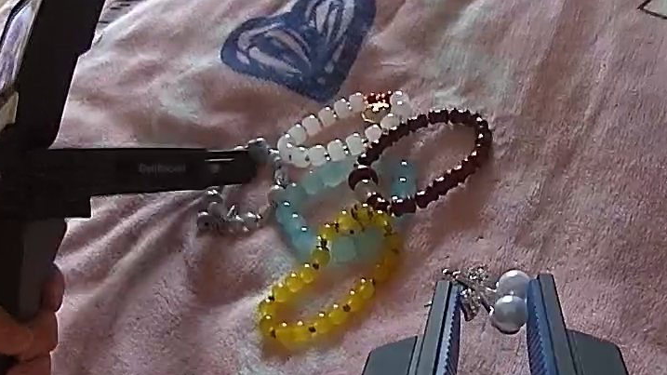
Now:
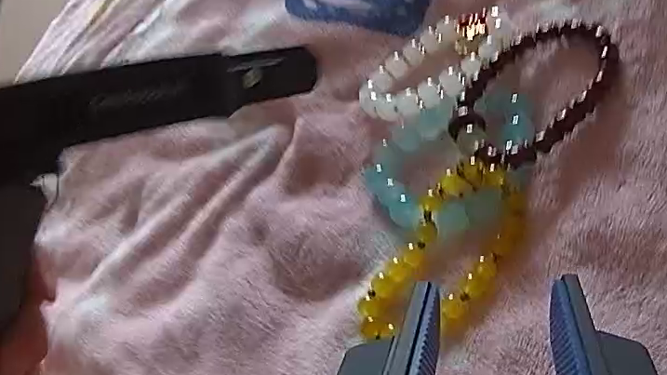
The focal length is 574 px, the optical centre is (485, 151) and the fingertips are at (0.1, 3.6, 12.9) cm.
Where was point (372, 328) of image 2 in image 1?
[268, 324]
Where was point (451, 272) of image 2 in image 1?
[336, 289]
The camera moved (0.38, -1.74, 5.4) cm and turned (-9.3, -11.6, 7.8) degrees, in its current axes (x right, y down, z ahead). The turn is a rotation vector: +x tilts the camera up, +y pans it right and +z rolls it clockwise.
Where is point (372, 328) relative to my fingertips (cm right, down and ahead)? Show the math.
Same point in image 1: (268, 324)
Lens distortion: too large to triangulate
Estimated depth ≈ 19.1 cm
Right of the camera ≈ -3.9 cm
Down from the camera ≈ 6.2 cm
From the fingertips = (right, down, depth) - fingertips = (-3.9, 6.2, 19.1) - (0.1, 3.6, 12.9) = (-4.0, 2.6, 6.2) cm
Between the fingers? no
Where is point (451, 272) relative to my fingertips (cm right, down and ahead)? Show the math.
Same point in image 1: (336, 289)
Lens distortion: too large to triangulate
Estimated depth ≈ 19.5 cm
Right of the camera = (x - centre x) · depth / focal length = (451 - 485) · 19.5 / 574 = -1.2 cm
Down from the camera = (y - centre y) · depth / focal length = (272 - 151) · 19.5 / 574 = 4.1 cm
From the fingertips = (right, down, depth) - fingertips = (-1.2, 4.1, 19.5) - (0.1, 3.6, 12.9) = (-1.3, 0.5, 6.6) cm
Between the fingers? no
